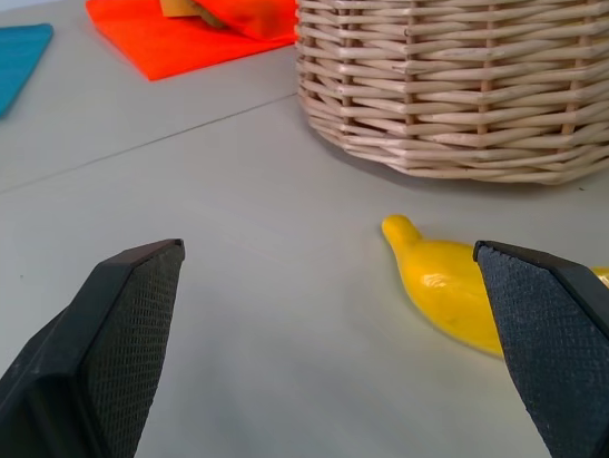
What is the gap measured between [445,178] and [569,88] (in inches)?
2.38

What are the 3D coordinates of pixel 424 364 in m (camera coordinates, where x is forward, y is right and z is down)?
(0.150, 0.040, 0.046)

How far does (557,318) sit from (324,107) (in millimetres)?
181

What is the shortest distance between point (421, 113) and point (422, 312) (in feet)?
0.29

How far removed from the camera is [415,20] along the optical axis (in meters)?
0.18

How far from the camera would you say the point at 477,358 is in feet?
0.49

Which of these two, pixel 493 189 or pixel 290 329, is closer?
pixel 290 329

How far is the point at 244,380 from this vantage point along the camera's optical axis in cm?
14.4

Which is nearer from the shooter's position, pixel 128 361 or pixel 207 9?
pixel 128 361

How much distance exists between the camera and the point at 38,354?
60 millimetres

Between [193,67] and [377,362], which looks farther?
[193,67]

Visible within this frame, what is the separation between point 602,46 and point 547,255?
134 millimetres

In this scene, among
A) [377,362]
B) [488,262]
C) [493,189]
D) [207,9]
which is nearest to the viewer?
[488,262]

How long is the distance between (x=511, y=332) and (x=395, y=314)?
3.08 inches

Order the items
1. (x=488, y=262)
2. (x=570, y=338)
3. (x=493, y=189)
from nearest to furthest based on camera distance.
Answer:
(x=570, y=338) < (x=488, y=262) < (x=493, y=189)

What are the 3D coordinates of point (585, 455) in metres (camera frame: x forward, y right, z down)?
(0.067, 0.042, 0.034)

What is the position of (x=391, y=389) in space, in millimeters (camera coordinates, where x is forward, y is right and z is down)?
(143, 28, 52)

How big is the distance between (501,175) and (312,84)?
4.14 inches

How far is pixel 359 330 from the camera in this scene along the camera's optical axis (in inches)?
6.35

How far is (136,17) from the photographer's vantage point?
1.433ft

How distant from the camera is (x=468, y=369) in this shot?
0.485 ft

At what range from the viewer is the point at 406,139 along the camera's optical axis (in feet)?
0.68

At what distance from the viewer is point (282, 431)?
0.13 meters
